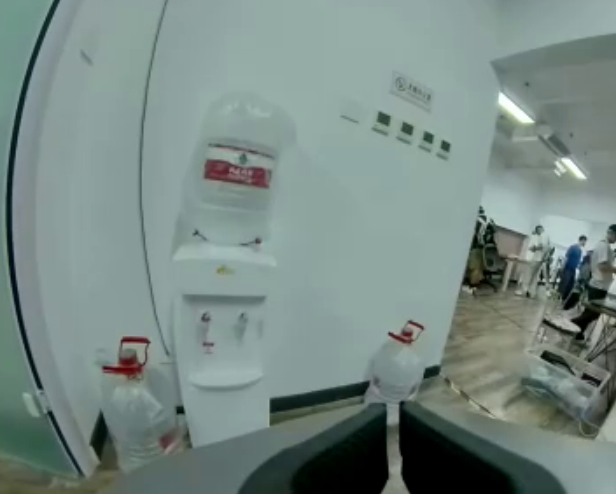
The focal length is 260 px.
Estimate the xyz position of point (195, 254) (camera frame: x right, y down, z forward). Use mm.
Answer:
(-316, 18, 762)

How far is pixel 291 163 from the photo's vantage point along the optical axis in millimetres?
1018

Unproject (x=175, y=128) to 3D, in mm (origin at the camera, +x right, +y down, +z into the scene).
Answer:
(-455, -393, 882)

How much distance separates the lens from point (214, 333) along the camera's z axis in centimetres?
79.5

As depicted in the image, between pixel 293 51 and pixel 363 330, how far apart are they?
124.2 cm

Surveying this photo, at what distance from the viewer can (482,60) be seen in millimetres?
1149

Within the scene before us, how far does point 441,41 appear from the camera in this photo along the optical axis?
106.4cm

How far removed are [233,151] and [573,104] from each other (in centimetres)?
443.1

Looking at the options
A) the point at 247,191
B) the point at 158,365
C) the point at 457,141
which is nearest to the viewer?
the point at 247,191

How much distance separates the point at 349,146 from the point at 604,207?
551.3cm

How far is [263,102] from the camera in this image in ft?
2.440

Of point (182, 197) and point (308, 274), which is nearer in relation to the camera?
point (182, 197)

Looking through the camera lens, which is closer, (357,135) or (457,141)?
(357,135)

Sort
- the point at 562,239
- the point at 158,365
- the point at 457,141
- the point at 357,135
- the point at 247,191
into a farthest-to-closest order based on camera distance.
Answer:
the point at 562,239, the point at 457,141, the point at 357,135, the point at 158,365, the point at 247,191

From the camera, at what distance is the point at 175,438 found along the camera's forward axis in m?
0.798

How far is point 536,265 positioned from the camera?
11.507 feet

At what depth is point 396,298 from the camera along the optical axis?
1278mm

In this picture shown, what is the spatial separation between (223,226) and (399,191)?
77.6 centimetres

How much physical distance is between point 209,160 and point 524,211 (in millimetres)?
5065

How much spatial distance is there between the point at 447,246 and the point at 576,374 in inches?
57.94

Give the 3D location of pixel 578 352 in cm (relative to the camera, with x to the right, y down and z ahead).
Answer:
(293.6, 114.9, 176.6)

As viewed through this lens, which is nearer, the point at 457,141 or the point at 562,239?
the point at 457,141

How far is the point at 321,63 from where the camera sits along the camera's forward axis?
3.161ft
